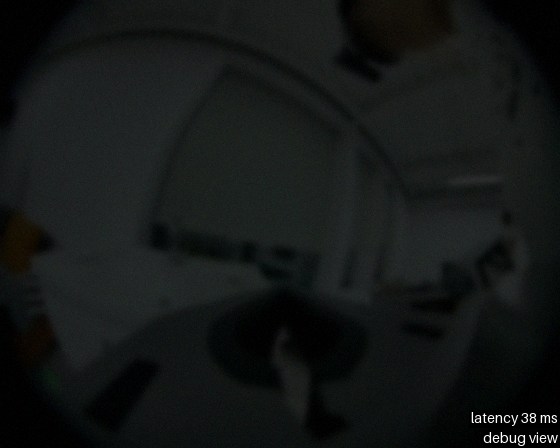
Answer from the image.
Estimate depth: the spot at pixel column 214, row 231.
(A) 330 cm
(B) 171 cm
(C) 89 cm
C
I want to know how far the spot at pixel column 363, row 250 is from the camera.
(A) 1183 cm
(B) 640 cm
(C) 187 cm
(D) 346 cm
C
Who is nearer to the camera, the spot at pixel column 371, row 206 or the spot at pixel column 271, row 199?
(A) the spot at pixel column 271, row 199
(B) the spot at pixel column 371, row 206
A
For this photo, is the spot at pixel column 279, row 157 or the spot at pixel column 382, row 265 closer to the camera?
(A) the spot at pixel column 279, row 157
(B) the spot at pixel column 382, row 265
A
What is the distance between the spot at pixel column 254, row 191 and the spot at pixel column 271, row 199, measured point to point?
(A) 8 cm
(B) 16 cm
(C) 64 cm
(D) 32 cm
B
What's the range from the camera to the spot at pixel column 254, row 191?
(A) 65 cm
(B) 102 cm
B
